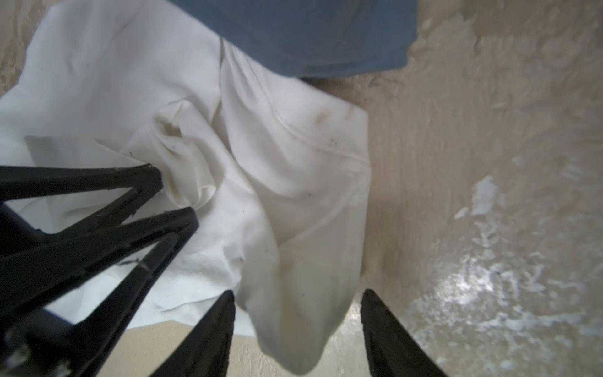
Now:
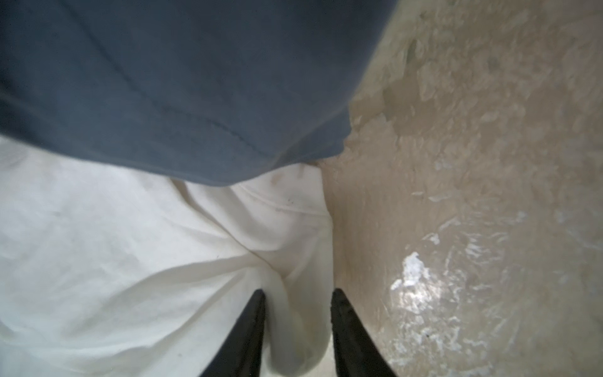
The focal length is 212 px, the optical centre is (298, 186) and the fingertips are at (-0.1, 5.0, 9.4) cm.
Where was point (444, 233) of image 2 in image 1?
[531, 152]
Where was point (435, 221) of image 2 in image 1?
[520, 137]
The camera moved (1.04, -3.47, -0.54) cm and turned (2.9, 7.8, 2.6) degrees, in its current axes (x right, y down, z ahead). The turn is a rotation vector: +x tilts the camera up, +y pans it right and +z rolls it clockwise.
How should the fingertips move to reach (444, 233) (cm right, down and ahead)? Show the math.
In image 1: (531, 152)
Lens distortion: small
Corrected for the turn = (531, 152) rotated by (-2.9, -7.8, -2.6) degrees = (473, 158)
Disparity in y = 158 − 233 = -75 px
Pixels from centre = 158 − 186 = -28 px
Depth = (focal length × move down − pixels from centre × move ahead) / disparity = (212 × (-3.47) − (-28) × (-0.54)) / (-75) = (-735.64 − 15.12) / (-75) = -750.76 / (-75) = 10.0 cm
Right of the camera = (x − centre x) × depth / focal length = (444 − 298) × 10.0 / 212 = 6.9 cm
Down from the camera = (y − centre y) × depth / focal length = (233 − 186) × 10.0 / 212 = 2.2 cm
Offset = (right, down, depth) − fingertips = (6.9, 2.2, 10.0) − (-0.1, 5.0, 9.4) = (7.0, -2.8, 0.6) cm
Would the fingertips close on that exact spot? no
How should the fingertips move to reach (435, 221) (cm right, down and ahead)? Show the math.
In image 1: (520, 137)
Lens distortion: small
Corrected for the turn = (520, 137) rotated by (-2.9, -7.8, -2.6) degrees = (463, 145)
Disparity in y = 145 − 221 = -76 px
Pixels from centre = 145 − 186 = -41 px
Depth = (focal length × move down − pixels from centre × move ahead) / disparity = (212 × (-3.47) − (-41) × (-0.54)) / (-76) = (-735.64 − 22.14) / (-76) = -757.78 / (-76) = 10.0 cm
Right of the camera ≈ 6.5 cm
Down from the camera ≈ 1.5 cm
Offset = (right, down, depth) − fingertips = (6.5, 1.5, 10.0) − (-0.1, 5.0, 9.4) = (6.6, -3.5, 0.6) cm
Would the fingertips close on that exact spot? no
